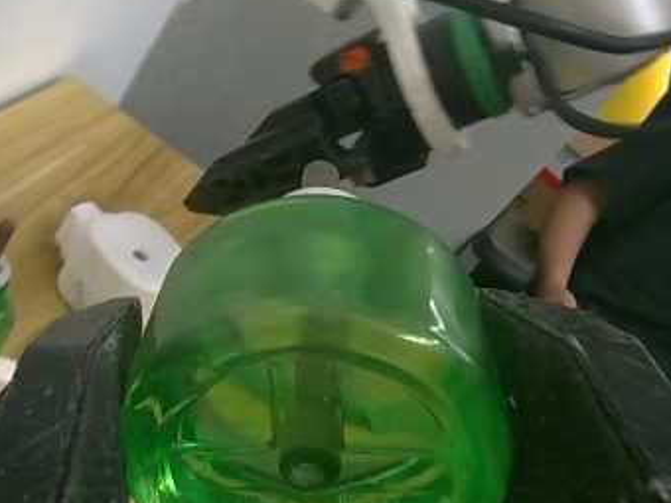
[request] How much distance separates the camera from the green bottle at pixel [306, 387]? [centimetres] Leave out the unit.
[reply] 8.2
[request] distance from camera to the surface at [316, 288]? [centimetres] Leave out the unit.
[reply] 8.3
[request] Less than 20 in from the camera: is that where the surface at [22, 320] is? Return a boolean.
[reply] true
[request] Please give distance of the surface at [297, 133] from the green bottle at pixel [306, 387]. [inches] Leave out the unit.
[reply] 9.6
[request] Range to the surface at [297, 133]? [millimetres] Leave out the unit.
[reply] 318
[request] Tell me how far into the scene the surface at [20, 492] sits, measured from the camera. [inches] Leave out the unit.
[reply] 2.4
